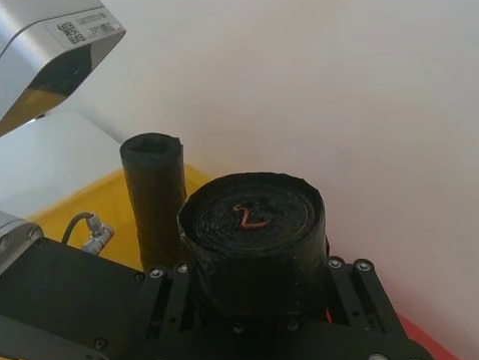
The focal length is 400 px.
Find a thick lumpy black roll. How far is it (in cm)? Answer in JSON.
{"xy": [252, 227], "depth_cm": 12.7}
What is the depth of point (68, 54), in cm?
10.6
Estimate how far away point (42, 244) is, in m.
0.184
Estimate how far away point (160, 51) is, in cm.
43.0
